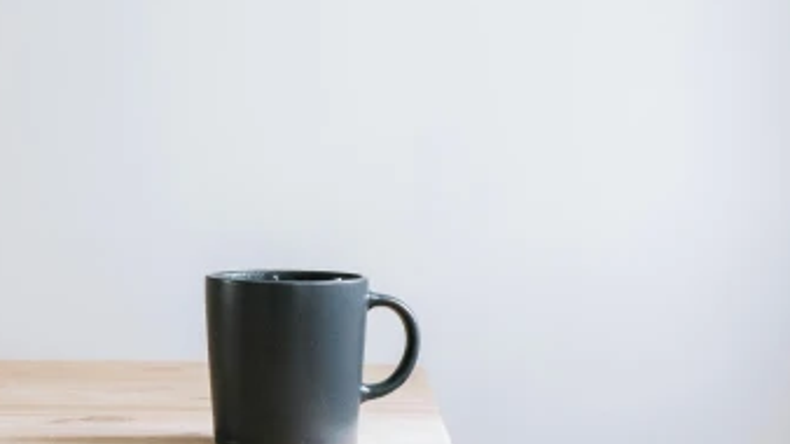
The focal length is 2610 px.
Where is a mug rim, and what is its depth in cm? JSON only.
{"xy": [288, 276], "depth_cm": 136.2}
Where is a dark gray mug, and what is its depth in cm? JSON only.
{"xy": [295, 358], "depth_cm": 125.7}
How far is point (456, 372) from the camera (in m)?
1.755
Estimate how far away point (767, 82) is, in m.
1.756
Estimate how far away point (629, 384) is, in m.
1.756
